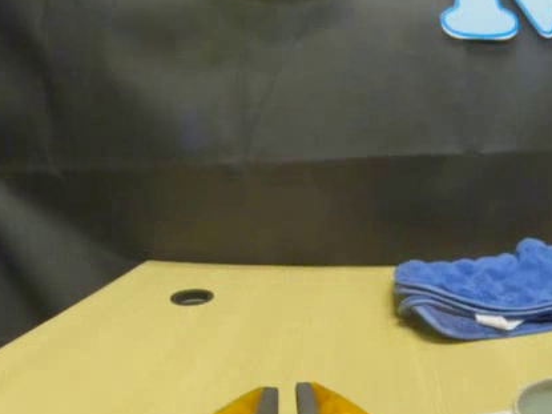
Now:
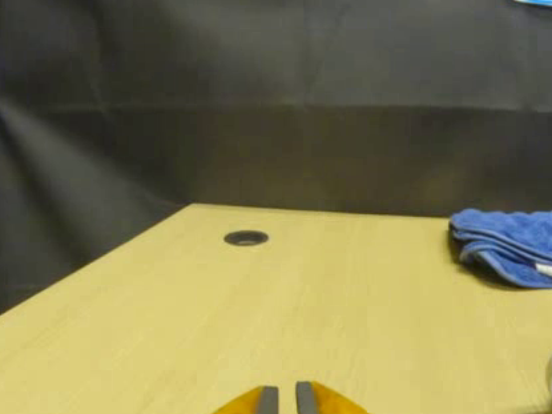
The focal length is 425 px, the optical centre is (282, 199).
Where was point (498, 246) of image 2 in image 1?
[434, 300]
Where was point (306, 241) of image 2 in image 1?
[248, 299]
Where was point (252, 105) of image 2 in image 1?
[194, 163]
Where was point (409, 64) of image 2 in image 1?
[346, 114]
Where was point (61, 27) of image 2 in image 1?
[13, 86]
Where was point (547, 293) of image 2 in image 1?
[487, 344]
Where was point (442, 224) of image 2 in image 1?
[387, 274]
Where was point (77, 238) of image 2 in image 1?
[39, 295]
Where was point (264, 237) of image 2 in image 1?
[208, 296]
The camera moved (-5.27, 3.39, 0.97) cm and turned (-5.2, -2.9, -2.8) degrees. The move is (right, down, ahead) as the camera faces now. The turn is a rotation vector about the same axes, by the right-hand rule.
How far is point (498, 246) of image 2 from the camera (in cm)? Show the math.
Same point in image 1: (434, 300)
Lens distortion: too large to triangulate
Estimated depth: about 42.7 cm
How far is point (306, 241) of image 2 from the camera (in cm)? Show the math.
Same point in image 1: (248, 299)
Lens distortion: too large to triangulate
Estimated depth: about 56.5 cm
